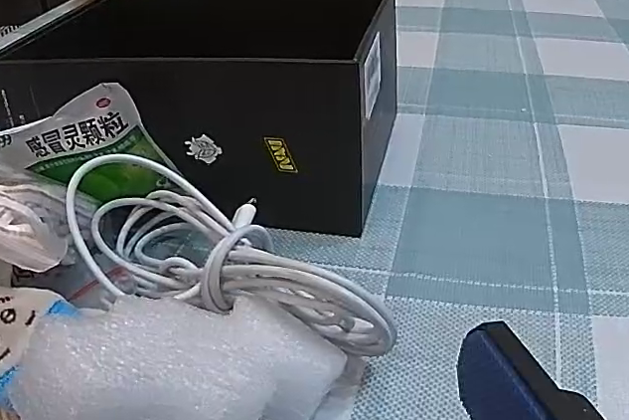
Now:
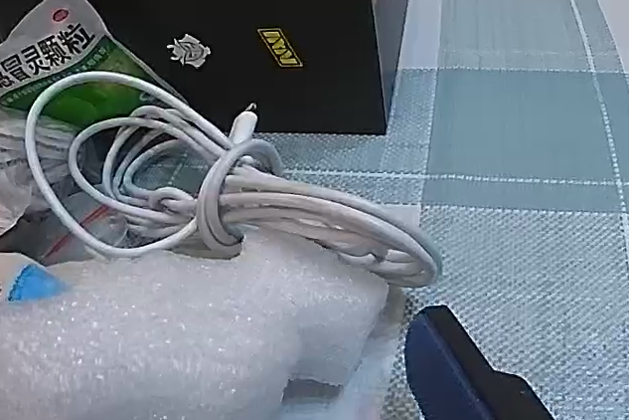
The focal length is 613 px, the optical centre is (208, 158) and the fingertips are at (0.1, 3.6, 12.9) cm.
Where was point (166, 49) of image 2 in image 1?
[184, 144]
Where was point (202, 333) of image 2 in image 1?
[206, 364]
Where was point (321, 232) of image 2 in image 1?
[305, 301]
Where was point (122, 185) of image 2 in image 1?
[133, 254]
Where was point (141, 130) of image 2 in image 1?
[153, 211]
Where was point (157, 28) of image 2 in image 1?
[180, 125]
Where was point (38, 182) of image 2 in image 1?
[74, 237]
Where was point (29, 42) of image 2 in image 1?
[70, 121]
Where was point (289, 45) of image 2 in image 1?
[288, 153]
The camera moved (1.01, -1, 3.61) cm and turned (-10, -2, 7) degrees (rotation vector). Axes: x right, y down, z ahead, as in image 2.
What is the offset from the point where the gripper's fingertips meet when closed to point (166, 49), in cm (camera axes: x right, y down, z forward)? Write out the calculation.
Same point in image 1: (184, 144)
Lens distortion: small
With the camera's turn undone = (184, 144) rotated by (10, 2, -7) degrees = (197, 38)
Disparity in x = 197 - 166 = 31 px
Pixels from centre = 197 - 208 = -11 px
Depth = (focal length · move right - pixels from centre · move ahead) / disparity = (613 · 1.01 - (-11) · 3.61) / 31 = (619.13 - (-39.71)) / 31 = 658.84 / 31 = 21.3 cm
Right of the camera = (x - centre x) · depth / focal length = (166 - 208) · 21.3 / 613 = -1.5 cm
Down from the camera = (y - centre y) · depth / focal length = (49 - 158) · 21.3 / 613 = -3.8 cm
Offset = (right, down, depth) - fingertips = (-1.5, -3.8, 21.3) - (0.1, 3.6, 12.9) = (-1.6, -7.4, 8.4) cm
Would closing now pinch that exact spot? no
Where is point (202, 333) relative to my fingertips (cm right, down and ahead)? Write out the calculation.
Same point in image 1: (206, 364)
Lens distortion: small
With the camera's turn undone = (206, 364) rotated by (10, 2, -7) degrees = (245, 248)
Disparity in y = 248 - 333 = -85 px
Pixels from centre = 248 - 158 = 90 px
Depth = (focal length · move down - pixels from centre · move ahead) / disparity = (613 · (-1) - 90 · 3.61) / (-85) = (-613 - 324.9) / (-85) = -937.9 / (-85) = 11.0 cm
Right of the camera = (x - centre x) · depth / focal length = (202 - 208) · 11.0 / 613 = -0.1 cm
Down from the camera = (y - centre y) · depth / focal length = (333 - 158) · 11.0 / 613 = 3.1 cm
Offset = (right, down, depth) - fingertips = (-0.1, 3.1, 11.0) - (0.1, 3.6, 12.9) = (-0.2, -0.5, -1.9) cm
Would closing now pinch that exact spot? yes
